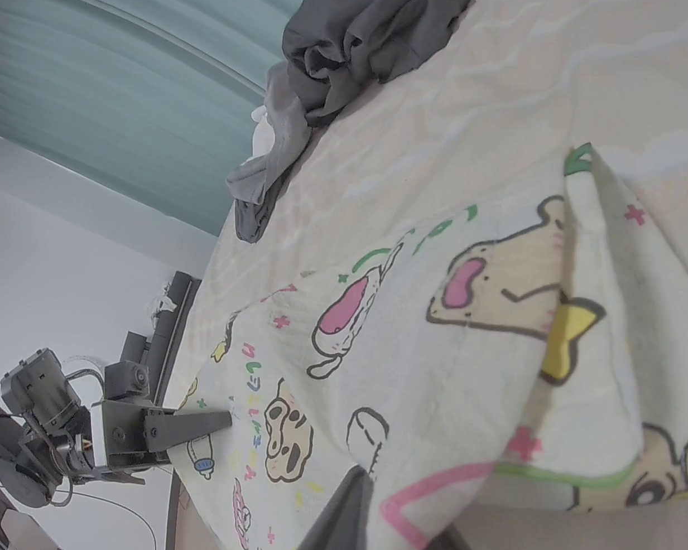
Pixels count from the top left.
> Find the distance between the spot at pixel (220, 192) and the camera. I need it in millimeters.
2171
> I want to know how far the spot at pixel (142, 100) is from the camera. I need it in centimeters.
146.7
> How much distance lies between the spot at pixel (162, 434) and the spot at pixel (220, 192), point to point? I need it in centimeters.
228.7
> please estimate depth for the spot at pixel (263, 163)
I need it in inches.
21.0
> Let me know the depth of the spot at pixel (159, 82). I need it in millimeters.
1376
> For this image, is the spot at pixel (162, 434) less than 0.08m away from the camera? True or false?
false
